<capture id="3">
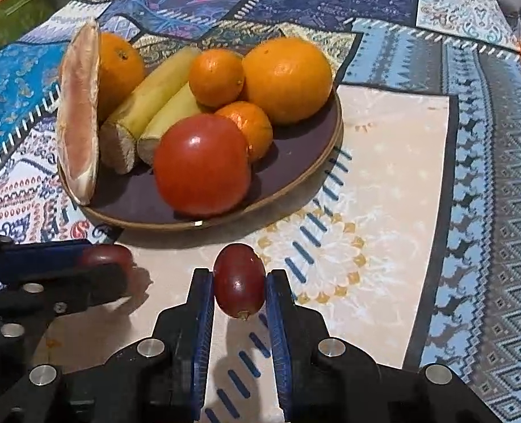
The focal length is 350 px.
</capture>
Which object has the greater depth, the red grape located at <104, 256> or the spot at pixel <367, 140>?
the spot at pixel <367, 140>

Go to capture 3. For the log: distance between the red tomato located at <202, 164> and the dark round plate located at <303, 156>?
roughly 6.9 centimeters

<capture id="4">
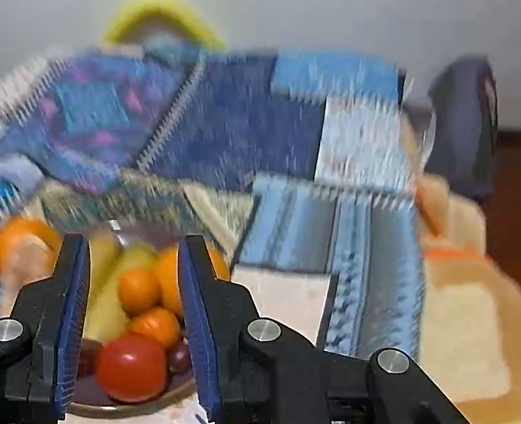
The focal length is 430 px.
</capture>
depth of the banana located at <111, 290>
roughly 31.7 centimeters

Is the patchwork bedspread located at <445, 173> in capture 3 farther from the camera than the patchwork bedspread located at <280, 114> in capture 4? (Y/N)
N

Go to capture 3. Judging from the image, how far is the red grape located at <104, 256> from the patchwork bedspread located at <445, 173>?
roughly 19.0 centimeters

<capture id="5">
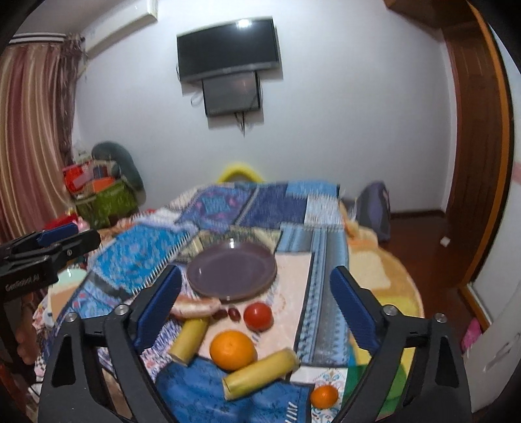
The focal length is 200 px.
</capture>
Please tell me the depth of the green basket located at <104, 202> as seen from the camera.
roughly 125.3 centimeters

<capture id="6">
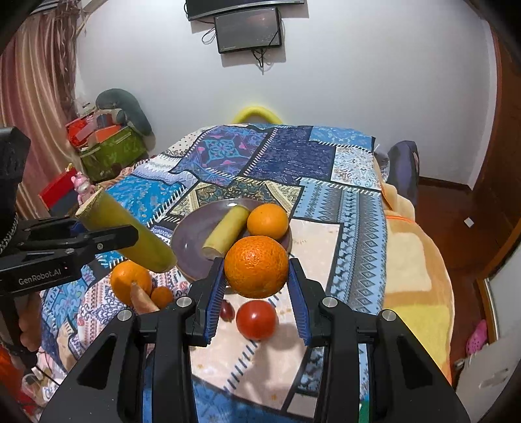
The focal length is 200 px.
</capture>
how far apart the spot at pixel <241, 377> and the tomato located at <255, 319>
roughly 7.6 centimeters

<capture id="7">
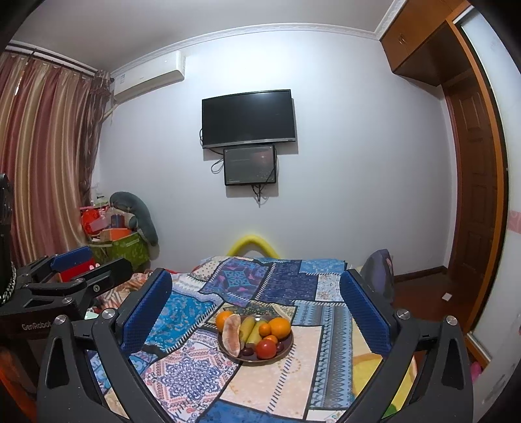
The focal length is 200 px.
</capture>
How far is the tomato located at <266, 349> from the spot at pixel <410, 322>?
roughly 39.8 centimeters

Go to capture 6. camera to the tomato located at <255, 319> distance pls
roughly 19.7 centimeters

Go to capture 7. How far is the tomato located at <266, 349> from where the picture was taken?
roughly 36.9 centimeters

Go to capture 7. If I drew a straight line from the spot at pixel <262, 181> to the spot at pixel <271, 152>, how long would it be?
roughly 22.4 centimeters

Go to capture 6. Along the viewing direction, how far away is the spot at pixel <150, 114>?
roughly 133.1 centimeters

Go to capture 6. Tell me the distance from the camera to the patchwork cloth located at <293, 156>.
roughly 50.9 centimeters

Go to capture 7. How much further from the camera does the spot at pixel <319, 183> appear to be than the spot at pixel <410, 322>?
roughly 142.8 centimeters

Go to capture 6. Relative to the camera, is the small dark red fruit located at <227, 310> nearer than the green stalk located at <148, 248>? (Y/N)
N

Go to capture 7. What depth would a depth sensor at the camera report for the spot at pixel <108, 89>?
roughly 149.4 centimeters

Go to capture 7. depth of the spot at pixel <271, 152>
roughly 143.0 centimeters

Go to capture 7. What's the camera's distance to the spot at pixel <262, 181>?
roughly 147.2 centimeters

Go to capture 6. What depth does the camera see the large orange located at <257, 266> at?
roughly 10.4 centimeters

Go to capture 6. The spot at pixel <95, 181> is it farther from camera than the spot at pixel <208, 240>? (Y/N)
Y

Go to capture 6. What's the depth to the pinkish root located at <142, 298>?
roughly 20.7 centimeters

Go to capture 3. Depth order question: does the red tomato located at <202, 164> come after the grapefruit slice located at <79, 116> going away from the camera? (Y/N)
N

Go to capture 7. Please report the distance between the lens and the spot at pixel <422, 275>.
roughly 146.7 centimeters

